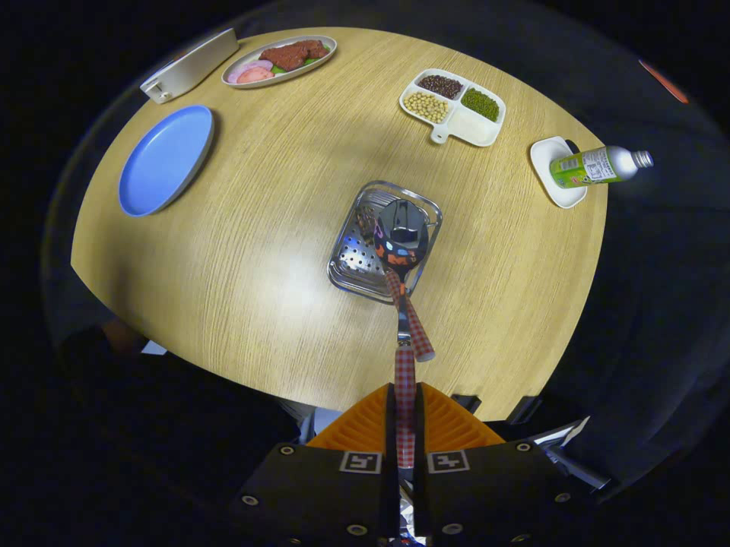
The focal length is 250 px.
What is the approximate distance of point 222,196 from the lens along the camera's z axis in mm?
277

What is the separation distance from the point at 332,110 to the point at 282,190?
143mm

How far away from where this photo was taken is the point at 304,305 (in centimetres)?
30.5

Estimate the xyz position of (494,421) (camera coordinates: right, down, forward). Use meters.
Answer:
(0.256, 0.357, 0.379)

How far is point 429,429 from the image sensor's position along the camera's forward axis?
82 millimetres

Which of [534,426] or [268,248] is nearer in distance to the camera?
[268,248]

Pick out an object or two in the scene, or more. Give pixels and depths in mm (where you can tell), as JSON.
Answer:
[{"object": "round table", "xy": [277, 304], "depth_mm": 303}, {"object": "blue plate", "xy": [167, 159]}, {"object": "spoon", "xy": [403, 235]}, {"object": "wire cutlery holder", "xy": [347, 262]}]

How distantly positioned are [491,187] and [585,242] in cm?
21.4

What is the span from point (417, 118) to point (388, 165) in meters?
0.09

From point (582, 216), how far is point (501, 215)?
0.18 metres

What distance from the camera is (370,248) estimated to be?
282 millimetres

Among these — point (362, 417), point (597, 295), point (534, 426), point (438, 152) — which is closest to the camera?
point (362, 417)

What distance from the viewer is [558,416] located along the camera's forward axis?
1.062 ft

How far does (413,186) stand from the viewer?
11.20 inches

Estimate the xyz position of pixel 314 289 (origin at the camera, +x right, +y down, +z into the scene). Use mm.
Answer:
(-63, 22, 302)

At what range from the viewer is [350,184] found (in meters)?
0.28

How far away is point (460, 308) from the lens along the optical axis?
316 mm

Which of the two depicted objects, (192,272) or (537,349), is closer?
(192,272)
